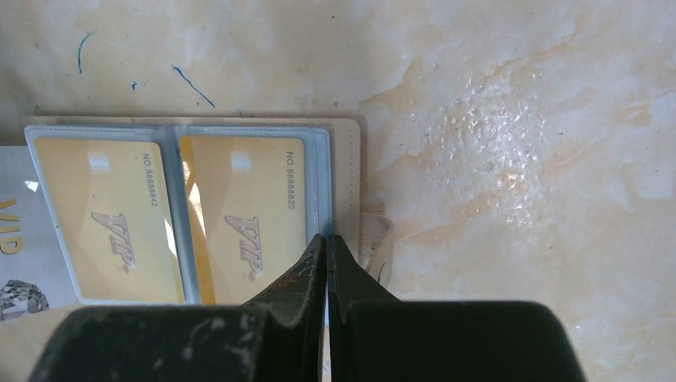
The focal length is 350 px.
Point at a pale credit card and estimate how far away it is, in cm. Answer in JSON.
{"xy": [242, 170], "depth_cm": 14.5}
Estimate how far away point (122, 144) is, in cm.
14.8
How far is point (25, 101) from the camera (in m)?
0.165
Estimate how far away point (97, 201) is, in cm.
16.0
